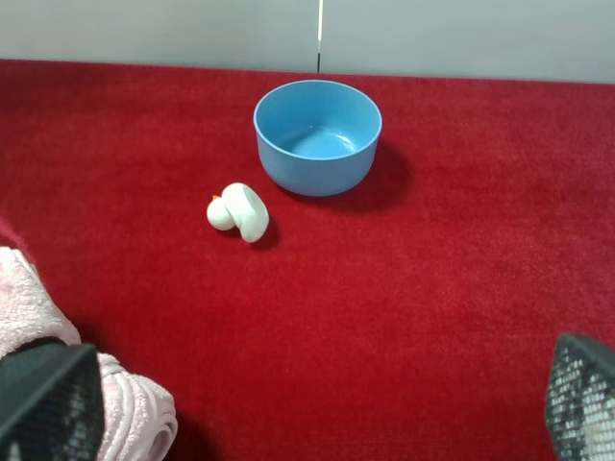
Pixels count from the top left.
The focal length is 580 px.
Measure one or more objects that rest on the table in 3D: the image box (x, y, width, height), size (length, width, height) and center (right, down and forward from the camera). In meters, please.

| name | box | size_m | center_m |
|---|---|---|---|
| white toy duck | [207, 182, 62, 61] | [0.050, 0.033, 0.039] | [-0.056, -0.012, 0.486] |

